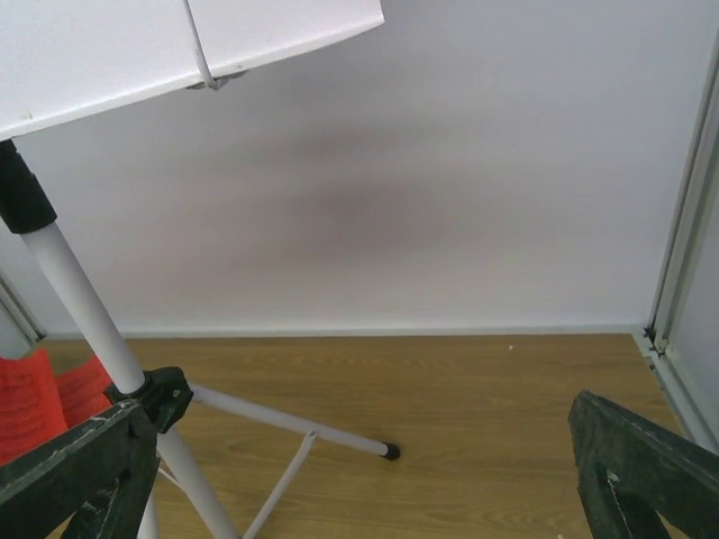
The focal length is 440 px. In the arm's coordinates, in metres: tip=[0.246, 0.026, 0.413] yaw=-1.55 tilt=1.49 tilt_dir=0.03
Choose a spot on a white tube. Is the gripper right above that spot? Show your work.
White tube: pixel (210, 398)
Spot straight below the gripper: below the image
Error right in the image ≈ -0.150 m
Error up in the image ≈ 0.185 m
Image right, in the arm's axes = (cos(yaw), sin(yaw)) = (cos(-1.55), sin(-1.55)) = (0.021, -1.000)
Image up, in the arm's axes = (-sin(yaw), cos(yaw)) = (1.000, 0.021)
Move = error right · image right + error up · image up = -0.150 · (0.021, -1.000) + 0.185 · (1.000, 0.021) = (0.182, 0.154) m
New position = tip + move = (0.246, 0.026) + (0.182, 0.154) = (0.428, 0.180) m
Distance to move = √(0.182² + 0.154²) = 0.238 m
Lined up (within 0.02 m)? 0.238 ≥ 0.02, so no
